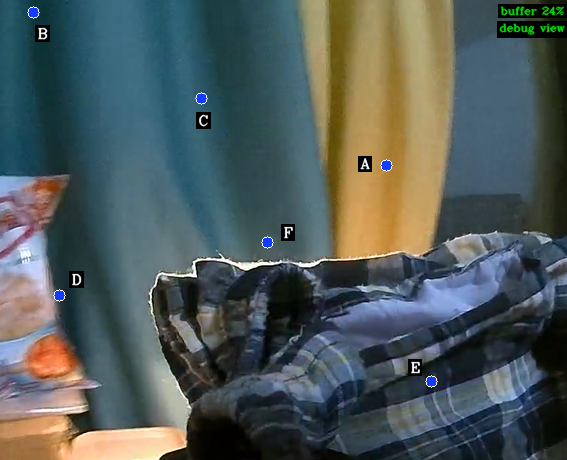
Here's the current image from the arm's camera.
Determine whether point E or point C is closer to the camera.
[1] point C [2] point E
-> 2
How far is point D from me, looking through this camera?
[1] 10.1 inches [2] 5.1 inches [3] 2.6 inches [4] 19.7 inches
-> 4
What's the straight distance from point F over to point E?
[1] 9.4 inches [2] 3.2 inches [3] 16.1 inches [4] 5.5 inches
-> 3
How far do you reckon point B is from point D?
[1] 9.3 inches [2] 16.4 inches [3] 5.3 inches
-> 2
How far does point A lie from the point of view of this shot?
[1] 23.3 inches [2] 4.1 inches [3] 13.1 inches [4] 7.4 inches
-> 1
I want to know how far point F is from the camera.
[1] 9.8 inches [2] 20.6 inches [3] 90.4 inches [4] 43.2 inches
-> 2
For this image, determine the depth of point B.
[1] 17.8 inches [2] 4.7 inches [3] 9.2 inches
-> 1
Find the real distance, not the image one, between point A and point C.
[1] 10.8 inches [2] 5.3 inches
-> 1
